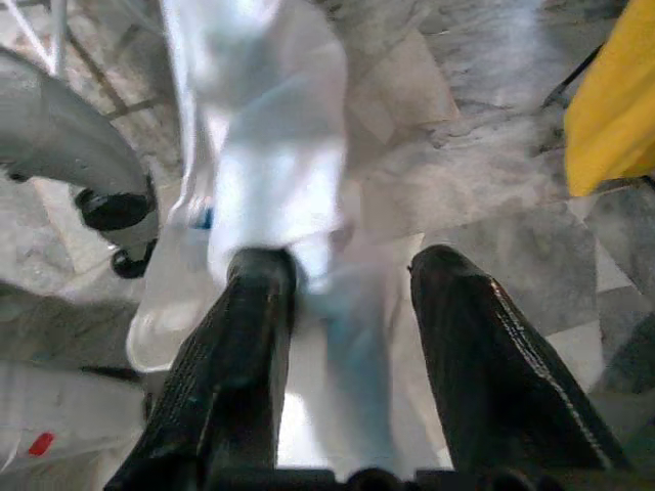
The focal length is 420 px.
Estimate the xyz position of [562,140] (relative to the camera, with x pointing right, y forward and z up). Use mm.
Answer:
(593, 1037, 251)

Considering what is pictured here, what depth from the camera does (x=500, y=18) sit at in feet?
3.862

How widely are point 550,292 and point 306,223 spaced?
0.932m

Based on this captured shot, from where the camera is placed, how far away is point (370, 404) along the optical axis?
9.2cm

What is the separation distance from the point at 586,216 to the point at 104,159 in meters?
0.996

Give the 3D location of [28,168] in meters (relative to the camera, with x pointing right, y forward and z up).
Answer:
(-0.259, 0.360, 0.063)

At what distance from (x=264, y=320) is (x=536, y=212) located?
39.96 inches

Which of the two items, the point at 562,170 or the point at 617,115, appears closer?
the point at 617,115

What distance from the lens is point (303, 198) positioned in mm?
93

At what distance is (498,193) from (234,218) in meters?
0.962

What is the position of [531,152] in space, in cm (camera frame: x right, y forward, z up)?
(50.3, 101.1, 21.5)

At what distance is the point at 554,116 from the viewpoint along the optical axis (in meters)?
1.063

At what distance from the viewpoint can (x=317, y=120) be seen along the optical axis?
99 millimetres

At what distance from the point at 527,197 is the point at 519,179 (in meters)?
0.049

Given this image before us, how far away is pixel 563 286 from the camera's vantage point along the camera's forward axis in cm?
89.0

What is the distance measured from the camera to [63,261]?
2.580ft

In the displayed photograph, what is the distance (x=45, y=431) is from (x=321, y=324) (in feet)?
1.150

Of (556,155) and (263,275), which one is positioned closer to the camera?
(263,275)

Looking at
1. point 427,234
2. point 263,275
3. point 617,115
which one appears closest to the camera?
point 263,275

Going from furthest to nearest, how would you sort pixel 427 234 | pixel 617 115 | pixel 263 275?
1. pixel 427 234
2. pixel 617 115
3. pixel 263 275

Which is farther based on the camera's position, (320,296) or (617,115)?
(617,115)

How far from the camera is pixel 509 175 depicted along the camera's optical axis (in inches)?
38.48

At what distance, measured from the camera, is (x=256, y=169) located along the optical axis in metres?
0.096
